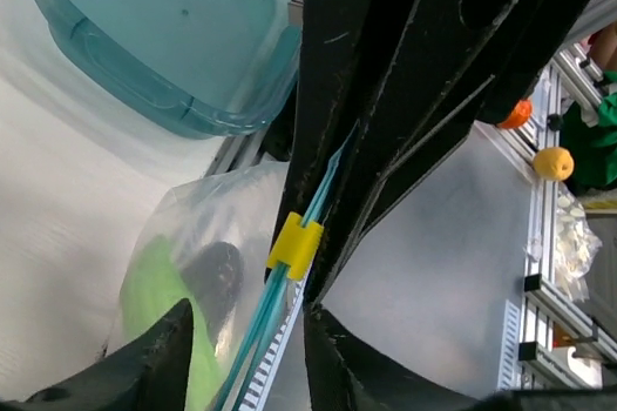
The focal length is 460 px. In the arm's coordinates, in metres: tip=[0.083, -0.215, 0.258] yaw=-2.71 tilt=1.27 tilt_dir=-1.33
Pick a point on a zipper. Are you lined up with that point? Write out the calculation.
Zipper: at (266, 315)
Spot straight below the gripper: (246, 308)
Gap right in the picture: about -0.010 m (measured parallel to the ground, though from here the point appears right of the landing spot)
Gap up in the picture: about -0.009 m
Picture right, in the arm's axes = (cos(yaw), sin(yaw)) = (cos(-2.71), sin(-2.71)) = (-0.908, -0.418)
Picture up, in the arm's axes = (-sin(yaw), cos(yaw)) = (0.418, -0.908)
Move = gap right * picture right + gap up * picture up = -0.010 * (-0.908, -0.418) + (-0.009) * (0.418, -0.908) = (0.005, 0.012) m
New position = tip + move = (0.083, -0.215) + (0.005, 0.012) = (0.088, -0.203) m
Distance to move = sqrt(0.005^2 + 0.012^2) = 0.013 m
Lined up (within 0.02 m)? 0.013 < 0.02, so yes
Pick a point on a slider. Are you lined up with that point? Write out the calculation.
Slider: at (295, 244)
Spot straight below the gripper: (246, 308)
Gap right in the picture: about -0.010 m (measured parallel to the ground, though from here the point appears right of the landing spot)
Gap up in the picture: about 0.008 m
Picture right, in the arm's axes = (cos(yaw), sin(yaw)) = (cos(-2.71), sin(-2.71)) = (-0.908, -0.418)
Picture up, in the arm's axes = (-sin(yaw), cos(yaw)) = (0.418, -0.908)
Move = gap right * picture right + gap up * picture up = -0.010 * (-0.908, -0.418) + 0.008 * (0.418, -0.908) = (0.012, -0.003) m
New position = tip + move = (0.083, -0.215) + (0.012, -0.003) = (0.095, -0.218) m
Distance to move = sqrt(0.012^2 + (-0.003)^2) = 0.012 m
Lined up (within 0.02 m)? 0.012 < 0.02, so yes
